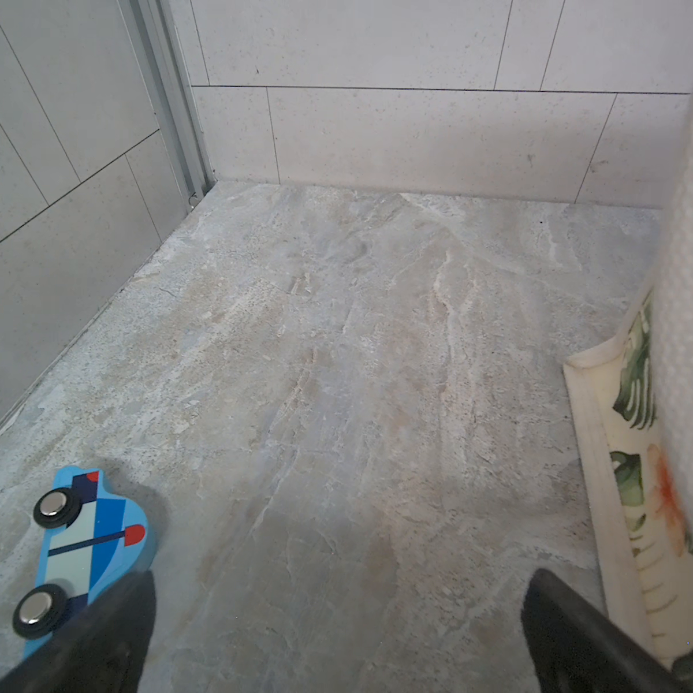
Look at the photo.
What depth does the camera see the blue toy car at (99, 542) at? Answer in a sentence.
From the viewpoint of this photo, the blue toy car at (99, 542) is 15.8 centimeters away.
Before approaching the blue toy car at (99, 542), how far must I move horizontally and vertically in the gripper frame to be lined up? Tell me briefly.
It's 9.8 centimeters to the left and 4.4 centimeters down.
